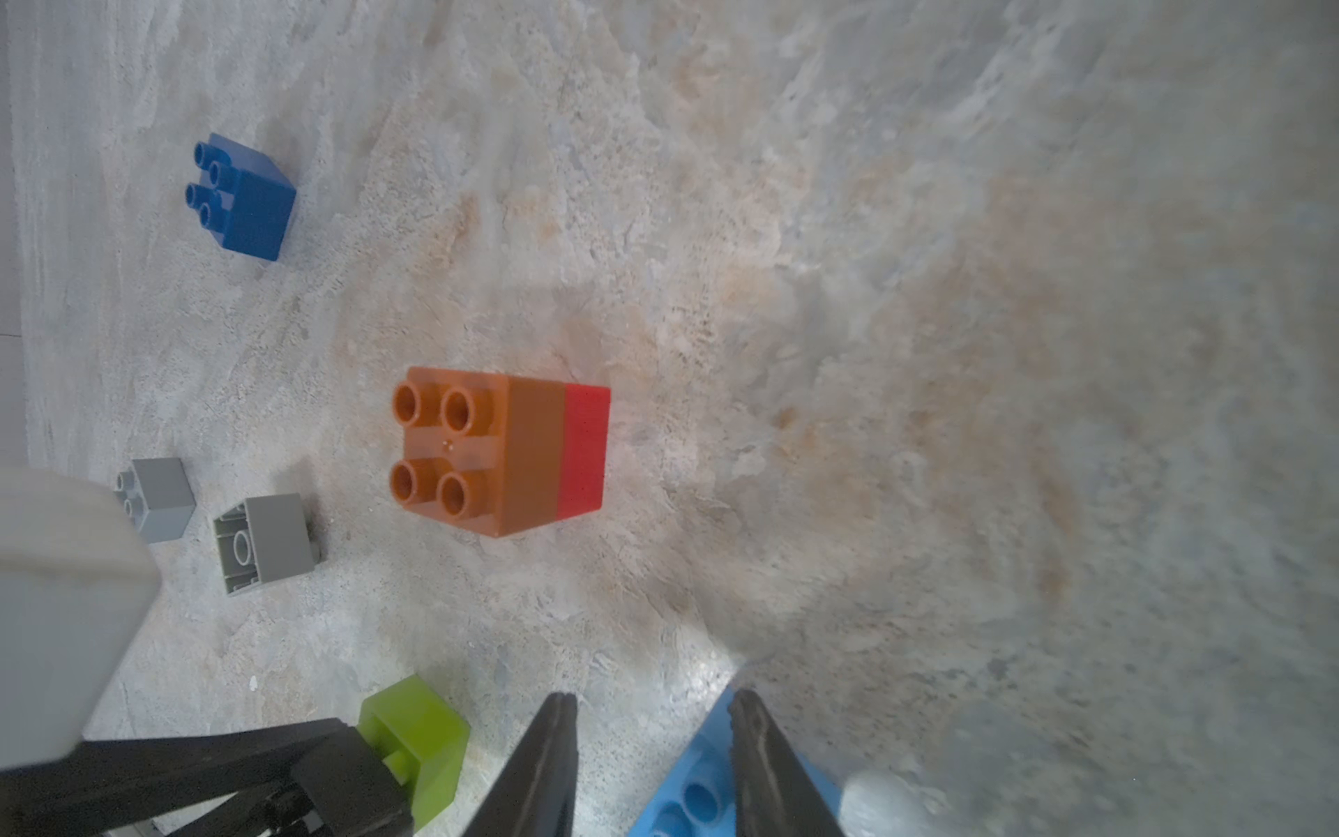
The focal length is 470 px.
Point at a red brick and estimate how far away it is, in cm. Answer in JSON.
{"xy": [584, 449], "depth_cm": 12.1}
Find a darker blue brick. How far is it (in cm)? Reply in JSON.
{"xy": [250, 199], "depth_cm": 19.3}
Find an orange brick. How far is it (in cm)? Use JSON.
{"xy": [472, 449], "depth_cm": 10.0}
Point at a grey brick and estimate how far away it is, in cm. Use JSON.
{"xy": [162, 501], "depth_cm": 25.5}
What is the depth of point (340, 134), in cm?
18.5
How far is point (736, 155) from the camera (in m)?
0.110
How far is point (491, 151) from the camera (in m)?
0.147
